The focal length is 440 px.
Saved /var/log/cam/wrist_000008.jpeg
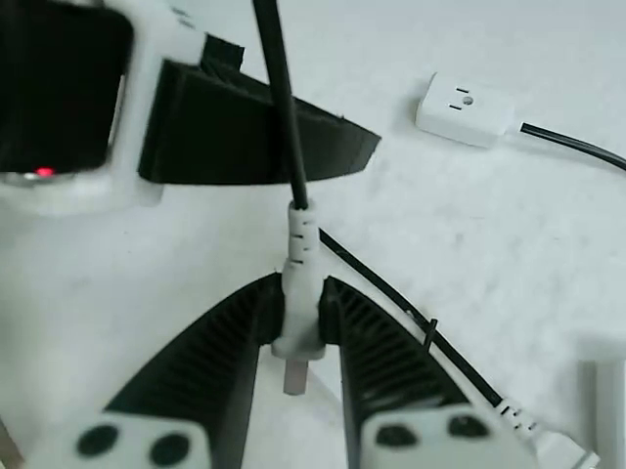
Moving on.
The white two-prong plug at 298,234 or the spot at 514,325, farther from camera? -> The spot at 514,325.
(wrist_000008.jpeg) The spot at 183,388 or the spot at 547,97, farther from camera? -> The spot at 547,97.
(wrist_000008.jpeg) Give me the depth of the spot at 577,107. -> Around 274 millimeters.
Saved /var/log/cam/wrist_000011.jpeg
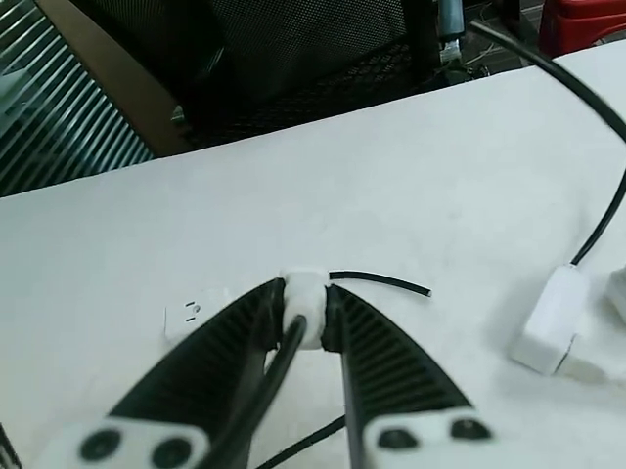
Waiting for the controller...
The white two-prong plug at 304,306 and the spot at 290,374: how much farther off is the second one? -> Around 147 millimeters.
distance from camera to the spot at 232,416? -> Around 83 millimeters.
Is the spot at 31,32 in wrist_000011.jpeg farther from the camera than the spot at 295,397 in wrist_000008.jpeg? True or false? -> True.
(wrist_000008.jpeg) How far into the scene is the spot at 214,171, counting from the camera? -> Around 90 millimeters.
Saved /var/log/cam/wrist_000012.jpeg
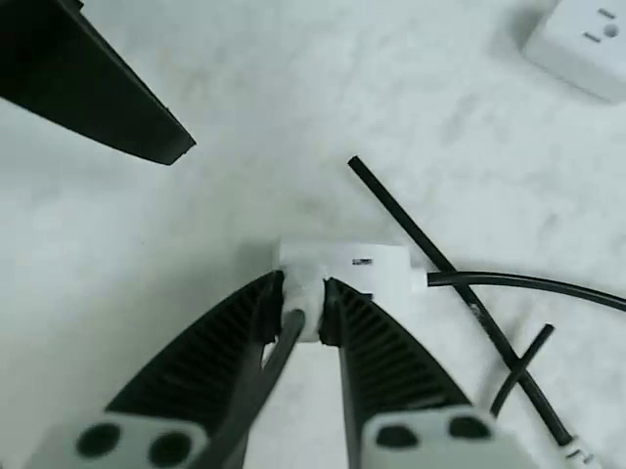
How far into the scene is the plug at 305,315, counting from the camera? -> Around 126 millimeters.
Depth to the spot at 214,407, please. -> Around 83 millimeters.
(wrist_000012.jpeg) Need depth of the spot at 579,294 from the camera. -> Around 174 millimeters.
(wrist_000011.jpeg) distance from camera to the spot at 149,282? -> Around 366 millimeters.
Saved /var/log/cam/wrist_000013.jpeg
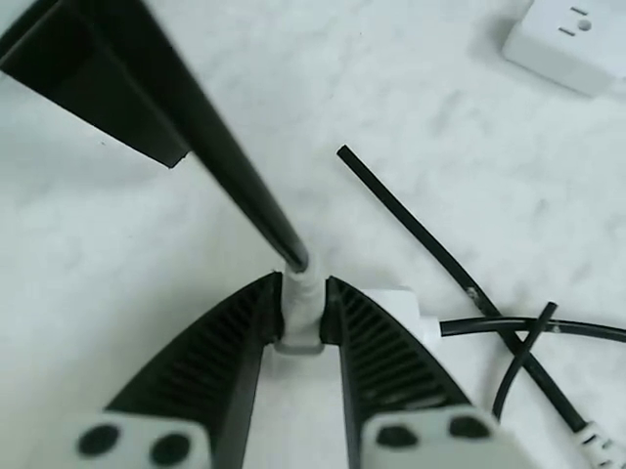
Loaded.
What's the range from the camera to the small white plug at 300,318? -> Around 126 millimeters.
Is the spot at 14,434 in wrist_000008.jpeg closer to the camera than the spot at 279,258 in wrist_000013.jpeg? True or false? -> False.
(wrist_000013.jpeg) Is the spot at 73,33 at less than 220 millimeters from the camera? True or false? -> True.
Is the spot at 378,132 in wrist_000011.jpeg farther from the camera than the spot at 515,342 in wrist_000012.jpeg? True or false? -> True.
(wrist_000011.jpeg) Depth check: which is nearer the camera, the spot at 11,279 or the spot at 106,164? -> The spot at 11,279.
